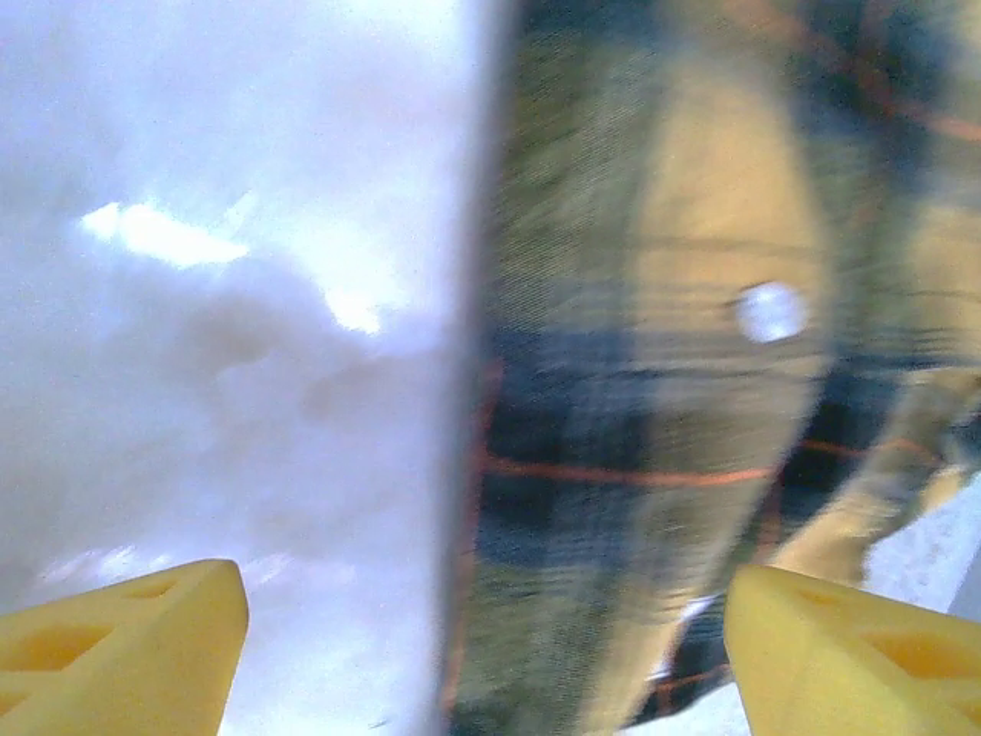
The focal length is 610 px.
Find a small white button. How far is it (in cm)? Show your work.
Position in the image: (771, 310)
Opposite edges: (762, 283), (780, 339)
Apparent size = sqrt((780 - 762)^2 + (339 - 283)^2) = 59 px
True size: about 1.3 cm
Depth = focal length * true size / apparent size = 610 * 1.3 / 59 = 13.4 cm
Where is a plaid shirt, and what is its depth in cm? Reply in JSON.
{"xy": [641, 428], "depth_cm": 13.0}
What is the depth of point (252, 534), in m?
0.118
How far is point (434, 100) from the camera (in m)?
0.114
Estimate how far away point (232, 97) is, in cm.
9.4
